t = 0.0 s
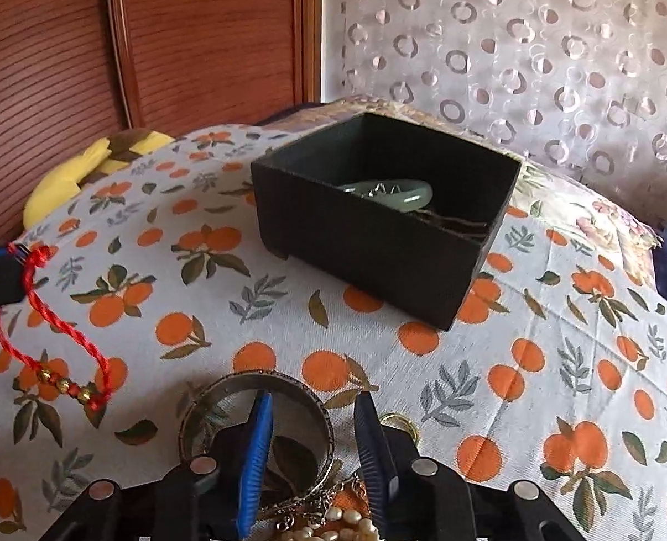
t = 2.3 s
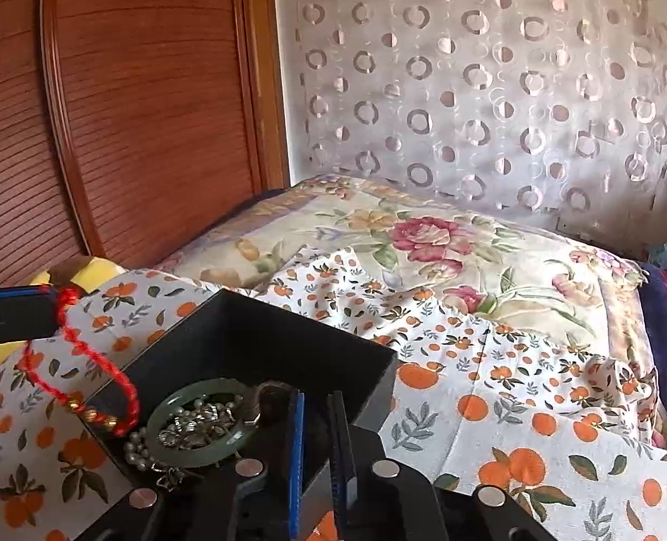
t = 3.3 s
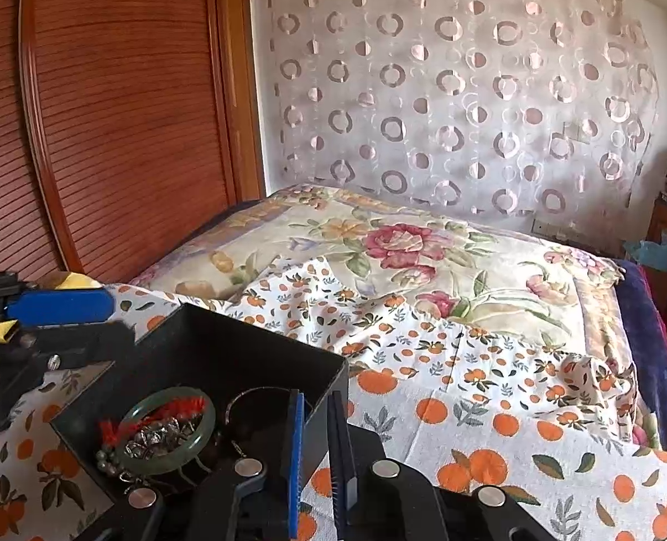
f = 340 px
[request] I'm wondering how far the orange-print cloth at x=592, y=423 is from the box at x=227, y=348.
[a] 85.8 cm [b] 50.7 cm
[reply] [b]
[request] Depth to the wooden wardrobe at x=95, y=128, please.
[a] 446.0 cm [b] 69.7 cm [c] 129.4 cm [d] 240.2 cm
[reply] [b]
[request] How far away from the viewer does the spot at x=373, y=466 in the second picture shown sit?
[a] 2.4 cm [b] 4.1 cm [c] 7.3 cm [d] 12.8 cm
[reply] [c]
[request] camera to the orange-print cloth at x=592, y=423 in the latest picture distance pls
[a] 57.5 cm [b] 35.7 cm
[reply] [b]
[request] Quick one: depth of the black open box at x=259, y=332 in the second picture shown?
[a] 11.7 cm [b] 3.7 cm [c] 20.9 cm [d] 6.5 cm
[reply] [c]
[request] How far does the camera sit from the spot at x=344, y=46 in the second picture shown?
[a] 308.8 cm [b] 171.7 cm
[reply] [b]
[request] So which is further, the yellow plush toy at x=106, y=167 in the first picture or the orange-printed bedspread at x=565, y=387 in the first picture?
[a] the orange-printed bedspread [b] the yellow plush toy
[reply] [b]
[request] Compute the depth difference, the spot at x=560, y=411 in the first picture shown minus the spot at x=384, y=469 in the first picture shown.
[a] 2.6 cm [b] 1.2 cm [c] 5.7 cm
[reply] [c]
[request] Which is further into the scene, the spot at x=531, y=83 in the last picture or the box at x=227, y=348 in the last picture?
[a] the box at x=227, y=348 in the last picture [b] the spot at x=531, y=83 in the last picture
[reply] [b]
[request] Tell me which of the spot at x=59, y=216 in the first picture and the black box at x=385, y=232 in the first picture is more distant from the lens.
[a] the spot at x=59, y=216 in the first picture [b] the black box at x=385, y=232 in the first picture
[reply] [a]
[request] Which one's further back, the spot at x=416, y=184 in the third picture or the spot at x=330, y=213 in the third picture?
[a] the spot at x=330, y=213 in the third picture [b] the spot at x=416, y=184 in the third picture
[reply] [b]
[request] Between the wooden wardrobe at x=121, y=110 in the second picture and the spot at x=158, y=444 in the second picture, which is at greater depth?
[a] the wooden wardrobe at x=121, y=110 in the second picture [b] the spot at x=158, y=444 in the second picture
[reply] [a]
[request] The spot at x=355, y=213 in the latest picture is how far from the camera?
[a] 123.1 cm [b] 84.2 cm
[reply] [a]
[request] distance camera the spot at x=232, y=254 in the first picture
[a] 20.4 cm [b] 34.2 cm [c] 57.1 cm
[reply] [a]
